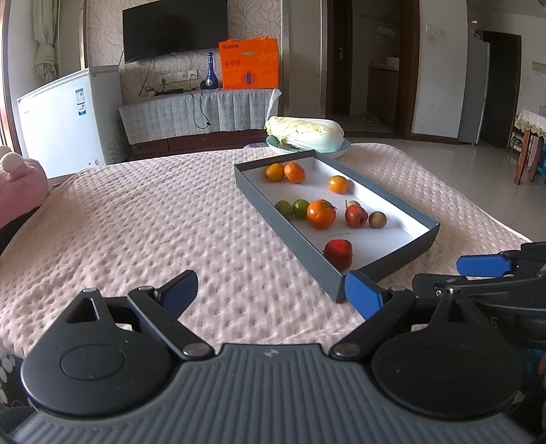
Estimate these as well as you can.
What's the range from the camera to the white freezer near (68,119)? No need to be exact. 130 cm
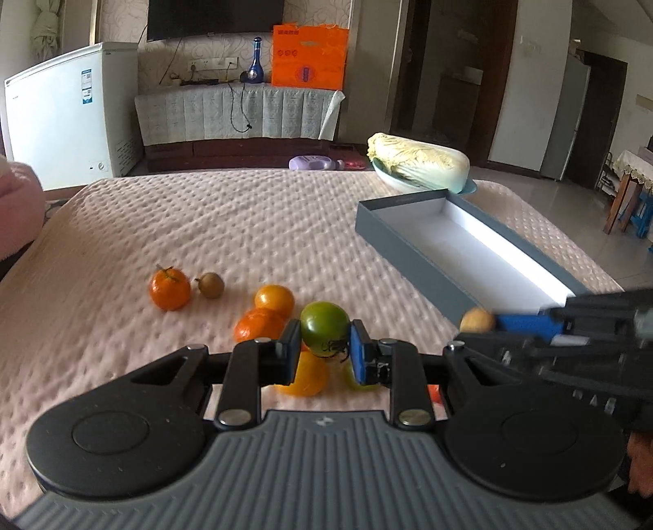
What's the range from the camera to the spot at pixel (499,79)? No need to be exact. 197 cm
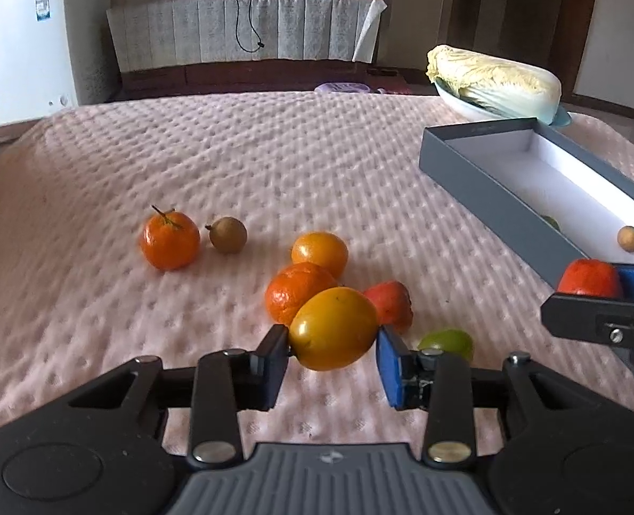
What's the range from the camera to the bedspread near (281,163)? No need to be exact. 36 cm
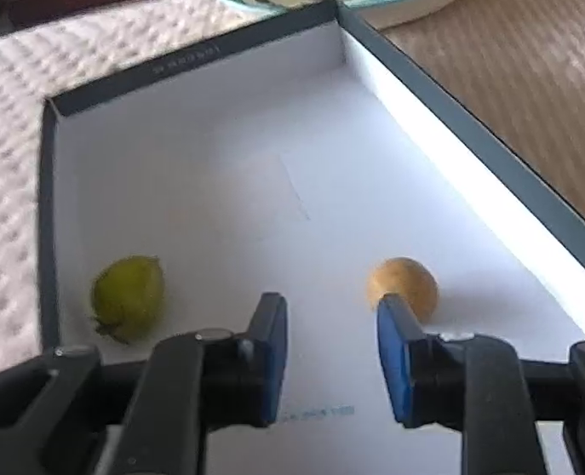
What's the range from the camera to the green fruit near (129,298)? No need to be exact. 23 cm
